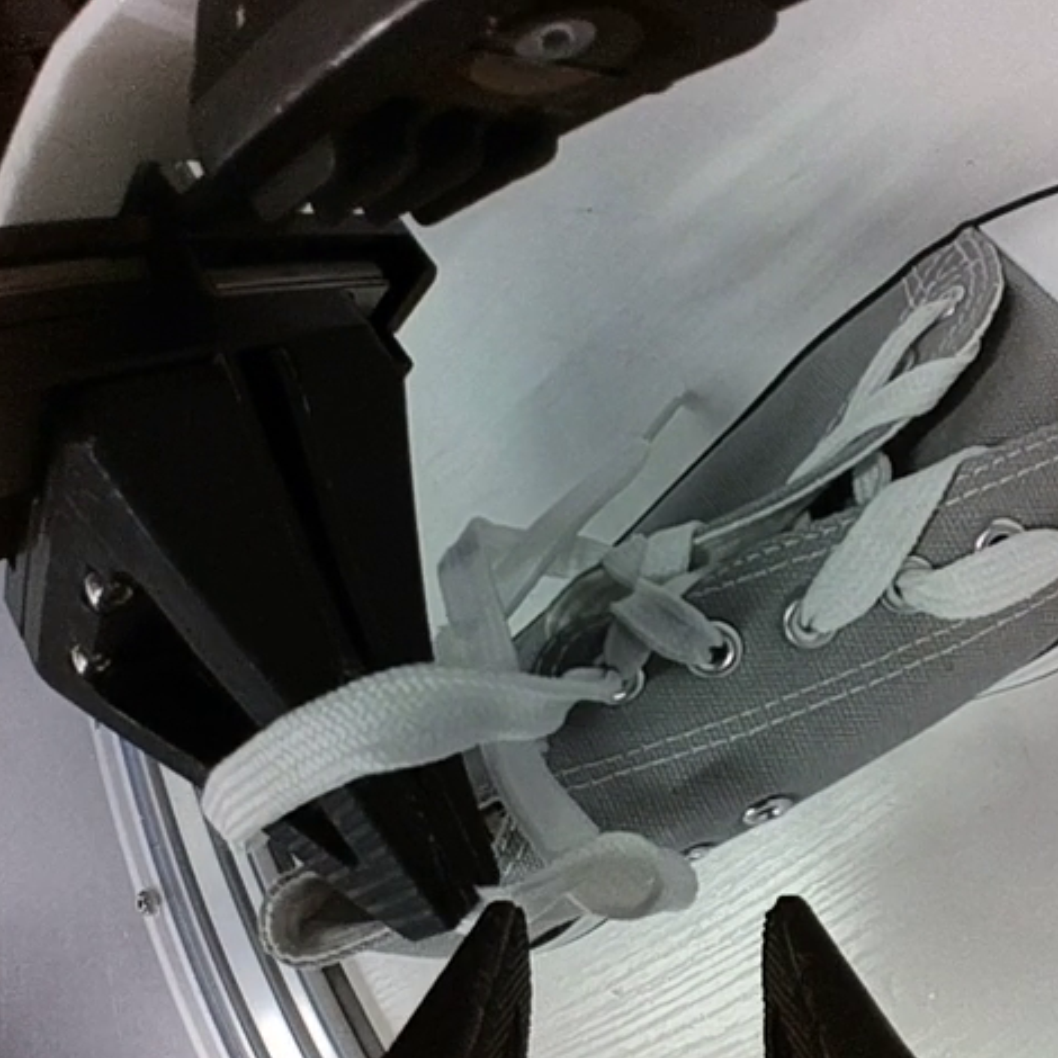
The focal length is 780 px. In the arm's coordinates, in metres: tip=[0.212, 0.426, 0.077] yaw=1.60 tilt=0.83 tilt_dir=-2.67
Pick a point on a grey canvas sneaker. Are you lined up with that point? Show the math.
Grey canvas sneaker: pixel (1007, 458)
Spot straight below the gripper: (807, 846)
Gap right in the picture: about 0.049 m
Gap up in the picture: about 0.066 m
Picture right, in the arm's axes = (cos(yaw), sin(yaw)) = (cos(1.60), sin(1.60)) = (-0.029, 1.000)
Picture up, in the arm's axes = (-sin(yaw), cos(yaw)) = (-1.000, -0.029)
Move = gap right * picture right + gap up * picture up = 0.049 * (-0.029, 1.000) + 0.066 * (-1.000, -0.029) = (-0.067, 0.047) m
Goal = tip + move = (0.212, 0.426) + (-0.067, 0.047) = (0.145, 0.473) m
Distance to move = sqrt((-0.067)^2 + 0.047^2) = 0.082 m
Lined up (within 0.02 m)? 0.082 >= 0.02, so no
